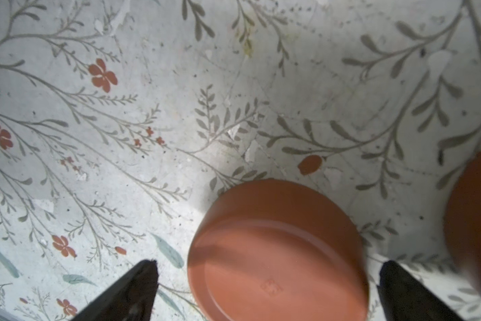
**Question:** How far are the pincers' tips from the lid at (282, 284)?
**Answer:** Right now, the lid at (282, 284) is 0.006 metres from the gripper tips.

